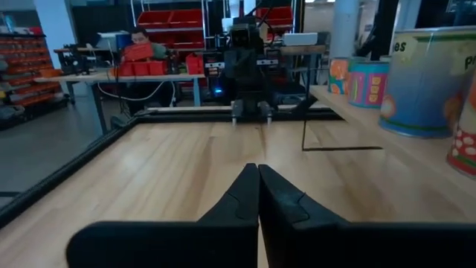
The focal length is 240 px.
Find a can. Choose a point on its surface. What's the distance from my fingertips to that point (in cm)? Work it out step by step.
Where the fingertips would meet: pixel (261, 178), depth ≈ 11.0 cm
Can: pixel (433, 56), depth ≈ 20.6 cm
Ahead = object depth − fingertip depth = 20.6 − 11.0 = 9.6 cm
Right of the fingertips ≈ 15.8 cm
Down from the fingertips ≈ -8.8 cm
Straight-line distance = √(ahead² + right² + down²) = √(9.6² + 15.8² + (-8.8)²) = 20.5 cm
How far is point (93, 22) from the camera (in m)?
4.19
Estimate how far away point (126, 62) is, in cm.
221.7
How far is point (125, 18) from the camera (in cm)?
415.7
